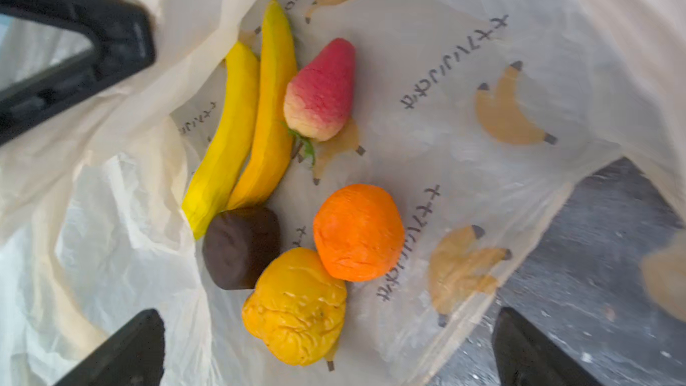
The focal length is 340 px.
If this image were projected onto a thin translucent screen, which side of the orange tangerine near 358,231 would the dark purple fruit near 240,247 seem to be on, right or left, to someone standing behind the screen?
Right.
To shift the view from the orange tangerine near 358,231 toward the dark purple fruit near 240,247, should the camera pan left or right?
Left.
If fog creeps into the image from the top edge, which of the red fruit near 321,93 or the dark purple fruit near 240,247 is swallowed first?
The red fruit.
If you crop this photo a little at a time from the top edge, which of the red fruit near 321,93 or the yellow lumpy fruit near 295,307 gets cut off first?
The red fruit.
